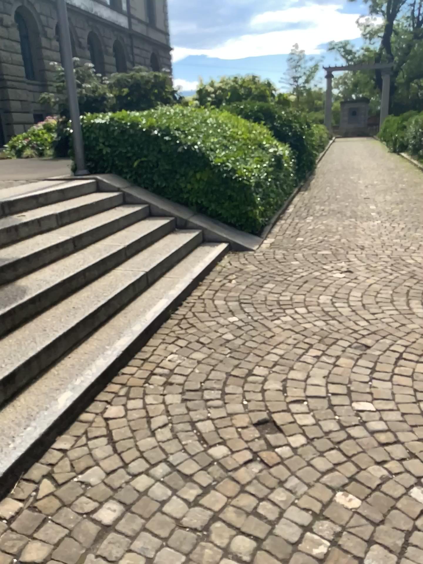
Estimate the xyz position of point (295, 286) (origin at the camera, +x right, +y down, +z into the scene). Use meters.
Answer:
(0.82, 0.10, 4.44)

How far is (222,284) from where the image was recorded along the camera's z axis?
4539 mm

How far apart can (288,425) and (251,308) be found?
165cm

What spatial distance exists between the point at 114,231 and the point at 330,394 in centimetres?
295

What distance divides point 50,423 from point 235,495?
3.09ft

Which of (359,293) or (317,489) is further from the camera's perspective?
(359,293)

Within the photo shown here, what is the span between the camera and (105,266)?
402 cm

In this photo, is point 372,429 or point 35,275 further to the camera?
point 35,275

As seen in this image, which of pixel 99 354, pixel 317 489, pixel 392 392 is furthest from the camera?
pixel 99 354

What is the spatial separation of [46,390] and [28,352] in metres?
0.29

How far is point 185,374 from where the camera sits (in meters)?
2.86

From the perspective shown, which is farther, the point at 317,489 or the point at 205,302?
the point at 205,302

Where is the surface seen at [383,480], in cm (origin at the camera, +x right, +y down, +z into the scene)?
(73, 86, 194)

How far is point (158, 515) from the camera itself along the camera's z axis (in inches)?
71.1

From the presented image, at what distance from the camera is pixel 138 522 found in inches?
69.9

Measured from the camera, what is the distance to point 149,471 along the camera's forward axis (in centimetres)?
205

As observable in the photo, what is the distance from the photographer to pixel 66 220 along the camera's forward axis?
452cm

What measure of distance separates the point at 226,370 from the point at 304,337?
0.75 meters

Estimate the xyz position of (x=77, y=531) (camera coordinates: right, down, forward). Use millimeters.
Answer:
(-503, 962, 1739)

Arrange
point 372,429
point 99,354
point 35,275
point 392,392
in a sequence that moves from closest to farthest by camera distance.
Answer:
1. point 372,429
2. point 392,392
3. point 99,354
4. point 35,275

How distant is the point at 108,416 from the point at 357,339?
5.98 feet

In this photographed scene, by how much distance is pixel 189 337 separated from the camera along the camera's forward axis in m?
3.39

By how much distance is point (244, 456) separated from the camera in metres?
2.13
